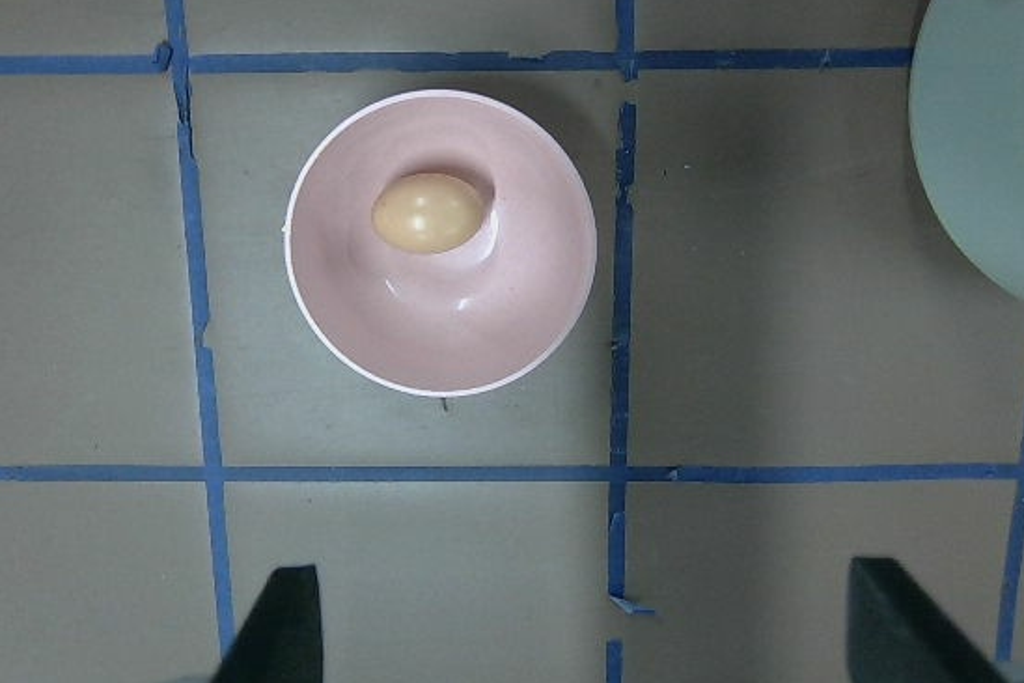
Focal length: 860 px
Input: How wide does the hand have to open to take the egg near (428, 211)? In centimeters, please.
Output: Around 5.7 centimeters.
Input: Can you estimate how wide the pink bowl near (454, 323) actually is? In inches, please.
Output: Around 5.9 inches.
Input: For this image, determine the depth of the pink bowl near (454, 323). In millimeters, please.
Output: Around 471 millimeters.
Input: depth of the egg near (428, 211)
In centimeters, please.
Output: Around 44.0 centimeters.
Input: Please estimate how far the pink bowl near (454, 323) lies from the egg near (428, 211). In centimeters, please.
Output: Around 6.8 centimeters.
